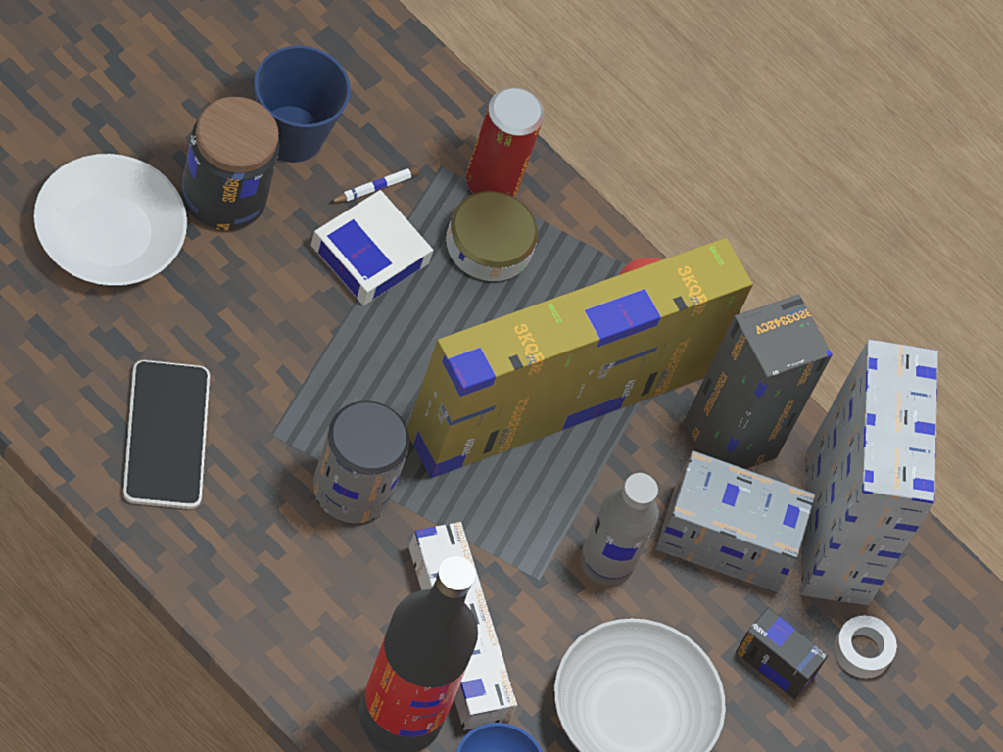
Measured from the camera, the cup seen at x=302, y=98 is 3.51m away.
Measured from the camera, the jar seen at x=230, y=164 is 3.34m away.
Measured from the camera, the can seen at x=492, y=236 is 3.45m away.
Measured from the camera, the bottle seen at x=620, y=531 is 3.24m away.
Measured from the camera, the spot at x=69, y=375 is 3.34m away.
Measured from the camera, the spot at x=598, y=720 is 3.26m away.
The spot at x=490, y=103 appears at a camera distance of 3.41m.
